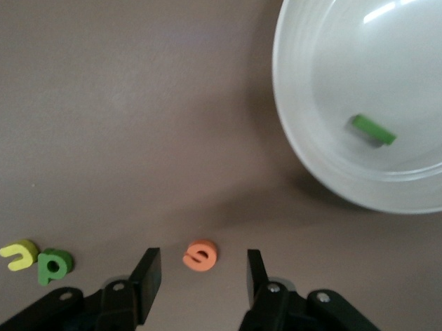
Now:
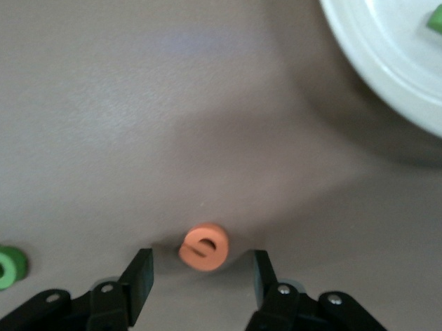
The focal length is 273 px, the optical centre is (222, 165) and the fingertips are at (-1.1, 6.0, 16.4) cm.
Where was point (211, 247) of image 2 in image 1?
[205, 256]
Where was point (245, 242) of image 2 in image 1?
[228, 253]
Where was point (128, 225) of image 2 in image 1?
[146, 239]
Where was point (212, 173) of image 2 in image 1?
[208, 207]
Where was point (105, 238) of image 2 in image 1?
[129, 248]
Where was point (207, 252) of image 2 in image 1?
[201, 259]
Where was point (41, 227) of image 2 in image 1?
[83, 238]
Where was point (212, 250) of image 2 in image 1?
[205, 258]
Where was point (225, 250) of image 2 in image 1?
[214, 258]
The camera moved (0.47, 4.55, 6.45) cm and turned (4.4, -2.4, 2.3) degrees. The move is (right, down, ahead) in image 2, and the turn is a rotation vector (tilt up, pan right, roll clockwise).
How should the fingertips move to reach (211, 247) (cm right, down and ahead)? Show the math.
Match in image 1: (205, 256)
Lens distortion: small
With the camera's turn undone = (205, 256) rotated by (-4.4, 2.4, -2.3) degrees = (220, 280)
Disparity in y = 280 - 247 = 33 px
Pixels from centre = 280 - 165 = 115 px
Depth = (focal length * move down - pixels from centre * move ahead) / disparity = (273 * 4.55 - 115 * 6.45) / 33 = (1242.15 - 741.75) / 33 = 500.4 / 33 = 15.2 cm
Right of the camera = (x - centre x) * depth / focal length = (211 - 222) * 15.2 / 273 = -0.6 cm
Down from the camera = (y - centre y) * depth / focal length = (247 - 165) * 15.2 / 273 = 4.6 cm
Offset = (right, down, depth) - fingertips = (-0.6, 4.6, 15.2) - (-1.1, 6.0, 16.4) = (0.5, -1.4, -1.2) cm
Would the fingertips close on that exact spot? maybe
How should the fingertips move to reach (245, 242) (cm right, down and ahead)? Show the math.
Match in image 1: (228, 253)
Lens distortion: small
With the camera's turn undone = (228, 253) rotated by (-4.4, 2.4, -2.3) degrees = (244, 276)
Disparity in y = 276 - 242 = 34 px
Pixels from centre = 276 - 165 = 111 px
Depth = (focal length * move down - pixels from centre * move ahead) / disparity = (273 * 4.55 - 111 * 6.45) / 34 = (1242.15 - 715.95) / 34 = 526.2 / 34 = 15.5 cm
Right of the camera = (x - centre x) * depth / focal length = (245 - 222) * 15.5 / 273 = 1.3 cm
Down from the camera = (y - centre y) * depth / focal length = (242 - 165) * 15.5 / 273 = 4.4 cm
Offset = (right, down, depth) - fingertips = (1.3, 4.4, 15.5) - (-1.1, 6.0, 16.4) = (2.4, -1.6, -0.9) cm
Would the fingertips close on that exact spot? maybe
